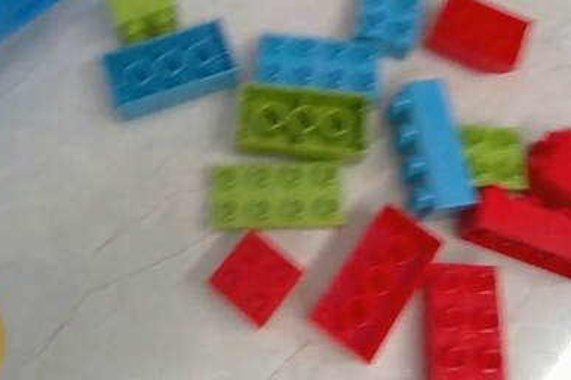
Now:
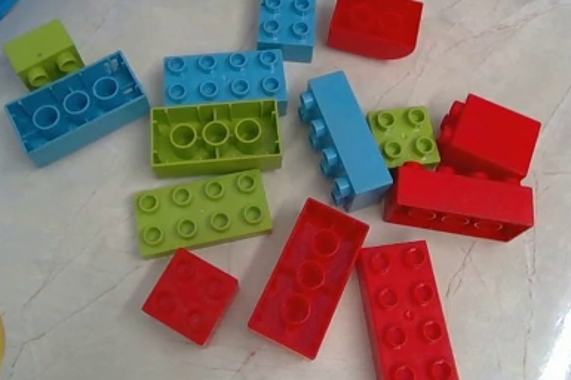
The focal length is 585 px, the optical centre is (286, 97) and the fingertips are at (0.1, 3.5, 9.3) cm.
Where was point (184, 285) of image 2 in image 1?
[250, 267]
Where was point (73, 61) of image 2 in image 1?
[171, 21]
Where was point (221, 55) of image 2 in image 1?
[319, 40]
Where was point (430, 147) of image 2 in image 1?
[516, 173]
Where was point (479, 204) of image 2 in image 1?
[558, 240]
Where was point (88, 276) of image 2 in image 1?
[156, 237]
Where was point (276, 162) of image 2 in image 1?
[357, 159]
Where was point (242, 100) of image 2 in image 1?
[334, 90]
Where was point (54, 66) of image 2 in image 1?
[152, 23]
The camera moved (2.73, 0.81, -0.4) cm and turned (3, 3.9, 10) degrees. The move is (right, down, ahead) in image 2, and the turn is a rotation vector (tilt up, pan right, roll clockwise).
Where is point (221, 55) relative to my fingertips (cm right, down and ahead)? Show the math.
Same point in image 1: (319, 40)
Lens distortion: small
With the camera's turn undone = (319, 40) rotated by (-3, -3.9, -10) degrees = (272, 69)
Parallax in x = 272 - 221 = 51 px
Pixels from centre = 272 - 286 = -14 px
Depth = (focal length * move right - pixels from centre * move ahead) / parallax = (585 * 2.73 - (-14) * (-0.4)) / 51 = (1597.05 - 5.6) / 51 = 1591.45 / 51 = 31.2 cm
Right of the camera = (x - centre x) * depth / focal length = (221 - 286) * 31.2 / 585 = -3.5 cm
Down from the camera = (y - centre y) * depth / focal length = (55 - 97) * 31.2 / 585 = -2.2 cm
Offset = (right, down, depth) - fingertips = (-3.5, -2.2, 31.2) - (0.1, 3.5, 9.3) = (-3.6, -5.7, 21.9) cm
If I closed now, would that point be between the fingertips? no
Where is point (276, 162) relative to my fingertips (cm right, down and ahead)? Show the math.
Same point in image 1: (357, 159)
Lens distortion: small
With the camera's turn undone = (357, 159) rotated by (-3, -3.9, -10) degrees = (330, 180)
Parallax in x = 330 - 276 = 54 px
Pixels from centre = 330 - 286 = 44 px
Depth = (focal length * move right - pixels from centre * move ahead) / parallax = (585 * 2.73 - 44 * (-0.4)) / 54 = (1597.05 - (-17.6)) / 54 = 1614.65 / 54 = 29.9 cm
Right of the camera = (x - centre x) * depth / focal length = (276 - 286) * 29.9 / 585 = -0.5 cm
Down from the camera = (y - centre y) * depth / focal length = (162 - 97) * 29.9 / 585 = 3.3 cm
Offset = (right, down, depth) - fingertips = (-0.5, 3.3, 29.9) - (0.1, 3.5, 9.3) = (-0.6, -0.2, 20.6) cm
If I closed now, would that point be between the fingertips? no
